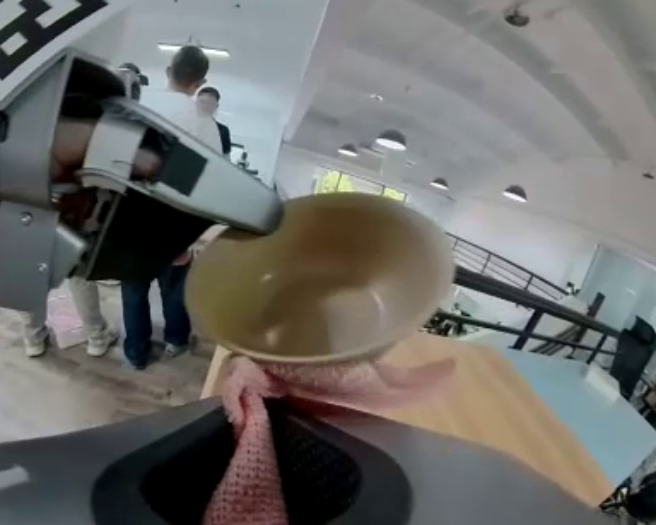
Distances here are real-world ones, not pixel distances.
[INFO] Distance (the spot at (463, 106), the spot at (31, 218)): 19.7 feet
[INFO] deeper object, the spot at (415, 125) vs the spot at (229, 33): the spot at (415, 125)
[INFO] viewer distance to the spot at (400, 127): 19.5 feet
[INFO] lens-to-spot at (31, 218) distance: 0.2 feet
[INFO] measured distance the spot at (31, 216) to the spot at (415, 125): 22.3 feet
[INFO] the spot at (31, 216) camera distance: 0.2 feet
